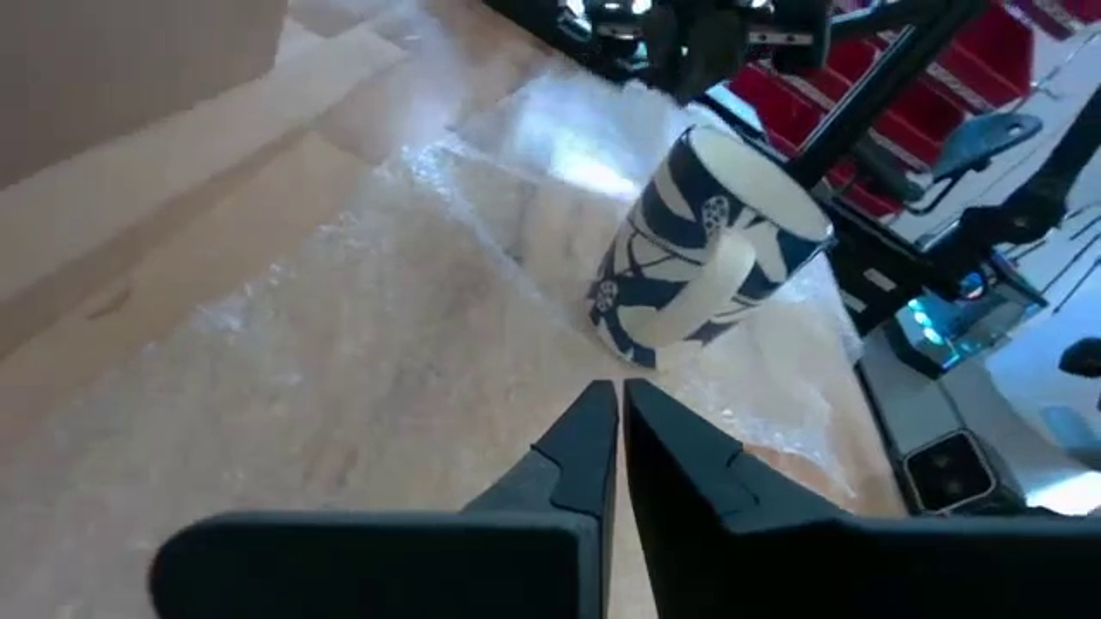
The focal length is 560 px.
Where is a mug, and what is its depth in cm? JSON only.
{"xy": [725, 229], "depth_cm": 23.2}
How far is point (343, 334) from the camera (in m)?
0.217
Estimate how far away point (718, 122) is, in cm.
71.7
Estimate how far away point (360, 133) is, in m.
0.316
